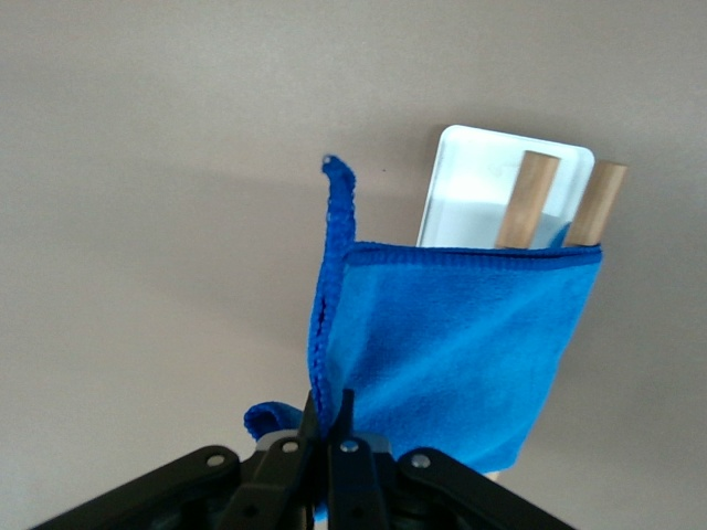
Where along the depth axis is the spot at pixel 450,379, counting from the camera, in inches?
The depth is 7.7 inches.
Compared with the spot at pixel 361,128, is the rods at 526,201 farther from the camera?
No
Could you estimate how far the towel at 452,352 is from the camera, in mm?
Around 191 millimeters.
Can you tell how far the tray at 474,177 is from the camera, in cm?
Somewhere near 31.0 centimeters.
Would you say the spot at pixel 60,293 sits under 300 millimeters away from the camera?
No
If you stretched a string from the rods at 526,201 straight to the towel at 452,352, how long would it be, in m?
About 0.074 meters.
